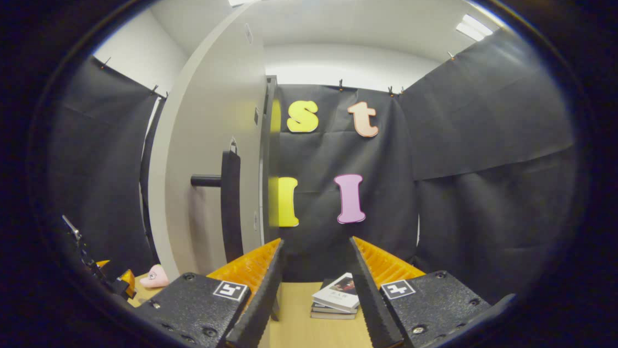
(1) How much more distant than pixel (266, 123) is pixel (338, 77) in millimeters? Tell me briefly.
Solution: 604mm behind.
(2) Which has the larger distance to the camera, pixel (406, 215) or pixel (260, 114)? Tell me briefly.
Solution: Pixel (406, 215), by depth.
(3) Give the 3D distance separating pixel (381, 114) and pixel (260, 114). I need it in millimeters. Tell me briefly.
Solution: Around 823mm.
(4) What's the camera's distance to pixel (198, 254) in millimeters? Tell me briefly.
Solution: Maybe 112mm.
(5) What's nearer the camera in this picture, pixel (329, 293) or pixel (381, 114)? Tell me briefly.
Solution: I'd say pixel (329, 293).
